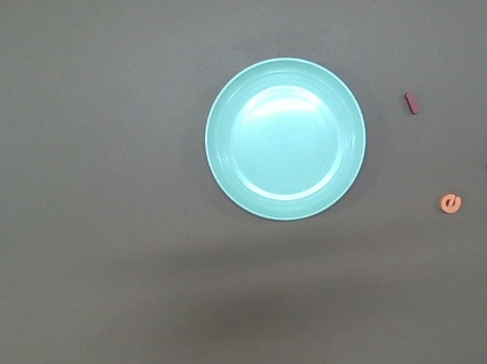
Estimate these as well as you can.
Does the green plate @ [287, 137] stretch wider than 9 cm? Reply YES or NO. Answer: YES
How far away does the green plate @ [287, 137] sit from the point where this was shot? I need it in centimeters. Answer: 56.3 cm.
